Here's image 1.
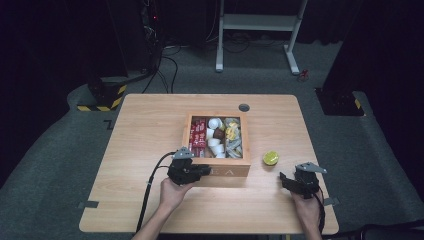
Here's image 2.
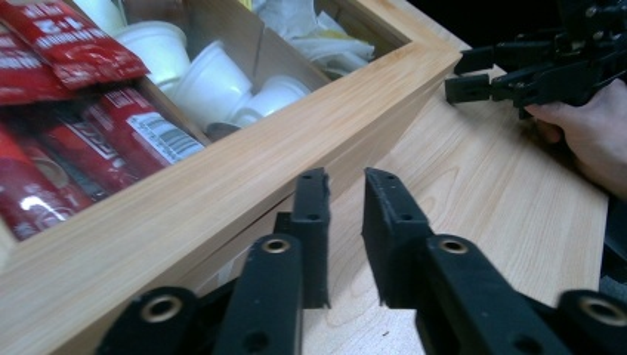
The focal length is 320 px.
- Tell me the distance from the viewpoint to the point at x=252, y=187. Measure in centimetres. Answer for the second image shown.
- 9.2 cm
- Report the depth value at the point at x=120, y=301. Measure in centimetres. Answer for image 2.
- 6.4 cm
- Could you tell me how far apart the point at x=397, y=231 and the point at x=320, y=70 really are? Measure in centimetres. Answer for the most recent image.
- 10.8 cm
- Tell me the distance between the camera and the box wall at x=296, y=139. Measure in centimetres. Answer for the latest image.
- 10.7 cm
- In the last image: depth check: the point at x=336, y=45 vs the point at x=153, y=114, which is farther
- The point at x=336, y=45
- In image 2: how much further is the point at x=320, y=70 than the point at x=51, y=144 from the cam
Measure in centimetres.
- 4.8 cm
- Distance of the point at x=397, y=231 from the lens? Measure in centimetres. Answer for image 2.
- 7.5 cm
